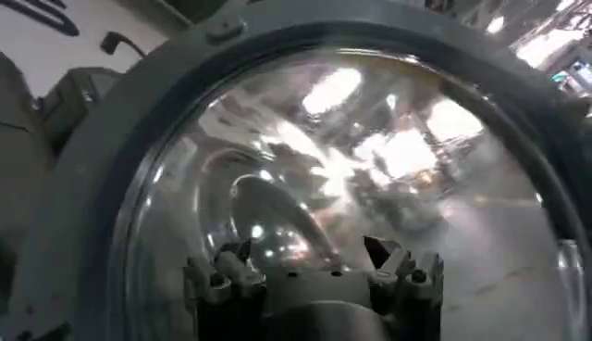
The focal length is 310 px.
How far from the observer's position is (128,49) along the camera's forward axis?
236.4cm

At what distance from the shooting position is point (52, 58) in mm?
1681

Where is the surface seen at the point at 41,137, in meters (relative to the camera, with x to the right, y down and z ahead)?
(-0.315, -0.045, 0.373)

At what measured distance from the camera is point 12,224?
285 millimetres

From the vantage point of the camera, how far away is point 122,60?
7.250ft

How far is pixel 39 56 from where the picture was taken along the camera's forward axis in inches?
63.50

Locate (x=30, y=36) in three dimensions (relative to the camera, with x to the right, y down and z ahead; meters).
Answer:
(-1.440, -0.743, 1.641)

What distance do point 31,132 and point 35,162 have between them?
0.04m

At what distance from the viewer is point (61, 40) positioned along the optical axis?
1.82 metres

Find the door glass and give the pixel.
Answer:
(351, 157)

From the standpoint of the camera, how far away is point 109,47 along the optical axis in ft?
7.13

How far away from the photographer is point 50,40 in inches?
68.67
